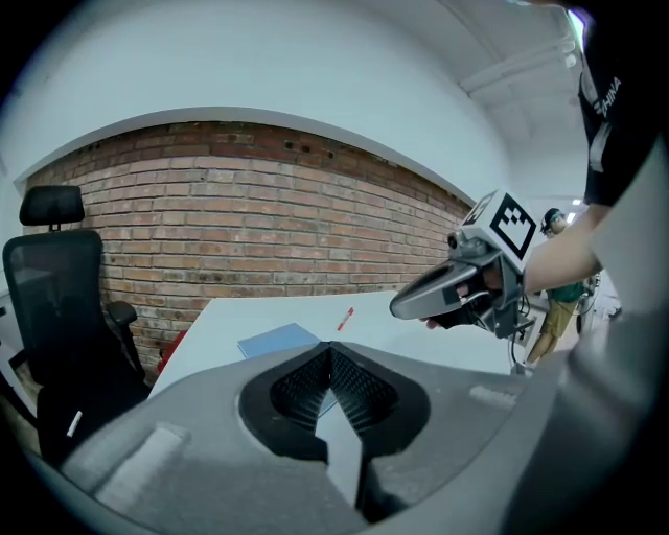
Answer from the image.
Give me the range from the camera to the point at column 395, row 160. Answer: 70.6 cm
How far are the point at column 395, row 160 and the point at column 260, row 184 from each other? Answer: 67.4 cm
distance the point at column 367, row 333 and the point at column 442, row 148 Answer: 116.3 cm
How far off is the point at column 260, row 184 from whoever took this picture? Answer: 58.0 cm
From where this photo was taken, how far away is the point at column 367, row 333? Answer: 37.9 cm
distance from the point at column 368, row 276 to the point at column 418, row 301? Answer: 68.7 cm
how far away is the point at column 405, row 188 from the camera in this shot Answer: 84.4 cm
